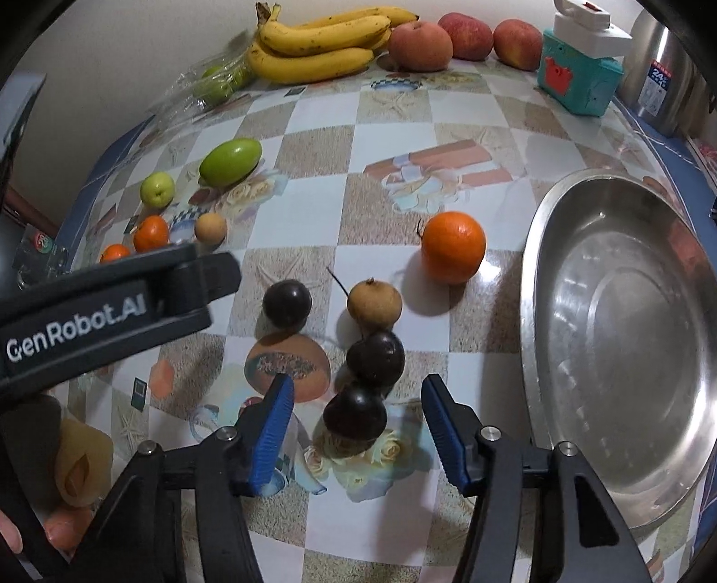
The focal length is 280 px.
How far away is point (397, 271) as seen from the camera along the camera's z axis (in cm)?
15.6

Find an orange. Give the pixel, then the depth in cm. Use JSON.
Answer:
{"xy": [452, 247], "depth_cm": 12.1}

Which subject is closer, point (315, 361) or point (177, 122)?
point (315, 361)

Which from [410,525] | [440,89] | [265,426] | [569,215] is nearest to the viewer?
[265,426]

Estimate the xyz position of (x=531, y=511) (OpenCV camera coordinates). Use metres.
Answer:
(0.094, 0.115, 0.092)

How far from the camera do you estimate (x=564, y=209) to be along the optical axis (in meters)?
0.125

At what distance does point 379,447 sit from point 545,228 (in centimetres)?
13.9

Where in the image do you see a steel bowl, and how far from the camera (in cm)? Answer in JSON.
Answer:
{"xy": [561, 232], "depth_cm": 13.0}

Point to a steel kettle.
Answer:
(662,81)

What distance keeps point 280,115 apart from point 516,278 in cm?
26.2

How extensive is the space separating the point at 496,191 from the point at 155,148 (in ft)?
1.432

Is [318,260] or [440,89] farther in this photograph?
[440,89]

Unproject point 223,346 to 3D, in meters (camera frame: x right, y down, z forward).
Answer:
(-0.085, 0.034, 0.159)

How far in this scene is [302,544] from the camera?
106 millimetres

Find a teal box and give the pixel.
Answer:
[580,81]

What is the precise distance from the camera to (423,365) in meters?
0.135

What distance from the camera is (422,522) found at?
103 millimetres

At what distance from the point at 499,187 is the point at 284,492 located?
231mm

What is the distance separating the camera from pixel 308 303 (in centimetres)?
14.5

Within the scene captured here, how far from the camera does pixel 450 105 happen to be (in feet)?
0.665

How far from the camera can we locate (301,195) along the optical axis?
0.191m

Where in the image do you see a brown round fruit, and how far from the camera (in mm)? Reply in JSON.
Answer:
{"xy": [374, 302], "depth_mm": 129}
